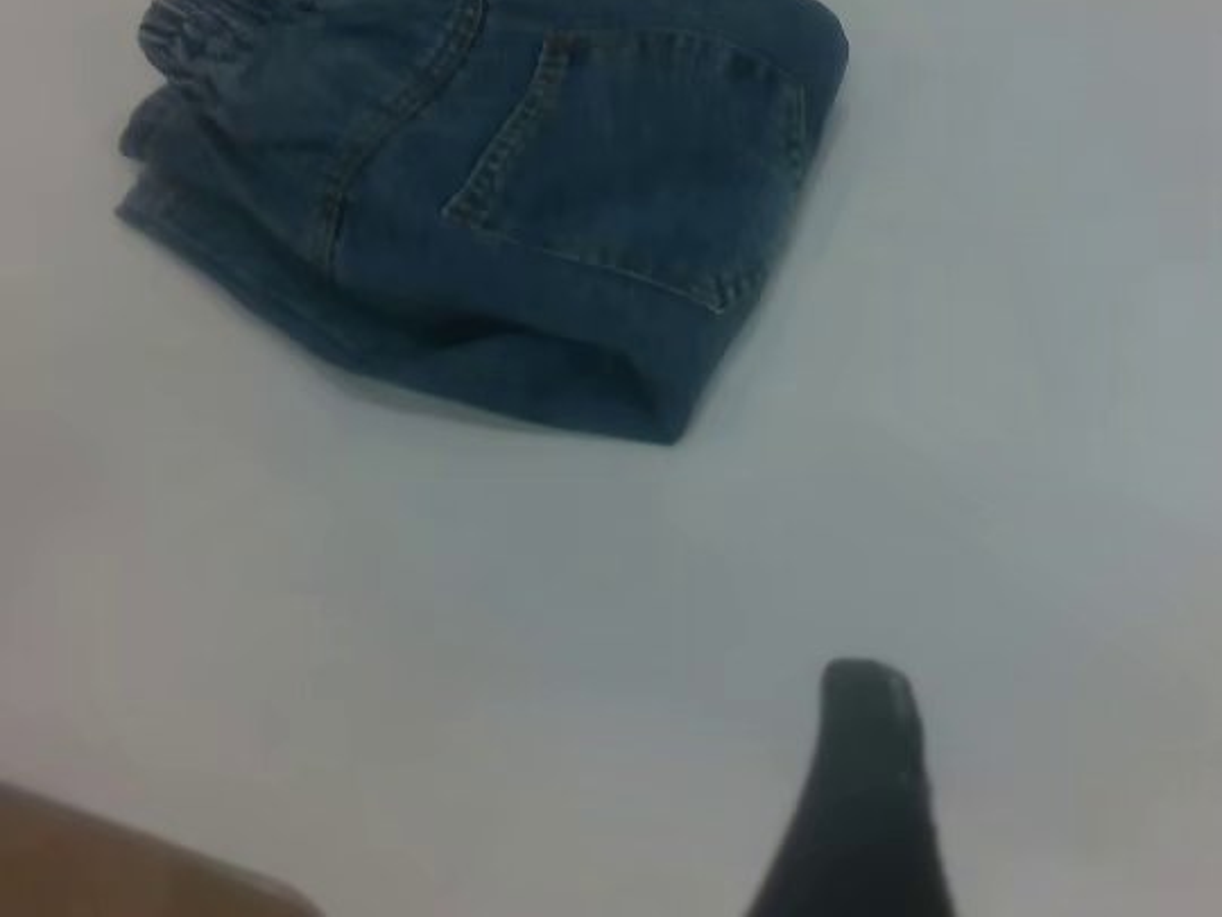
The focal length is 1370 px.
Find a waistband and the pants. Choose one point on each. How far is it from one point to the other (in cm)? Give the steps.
Waistband: pixel (216, 21), depth: about 50.9 cm
Pants: pixel (501, 170), depth: about 50.7 cm
Offset in the image plane: about 11.8 cm
Depth offset = 50.9 - 50.7 = 0.2 cm
Straight-line distance = sqrt(offset in the image plane^2 + depth offset^2) = sqrt(11.8^2 + 0.2^2) = 11.8 cm
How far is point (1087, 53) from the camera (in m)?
0.635
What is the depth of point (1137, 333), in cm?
53.5
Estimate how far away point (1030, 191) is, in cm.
58.1
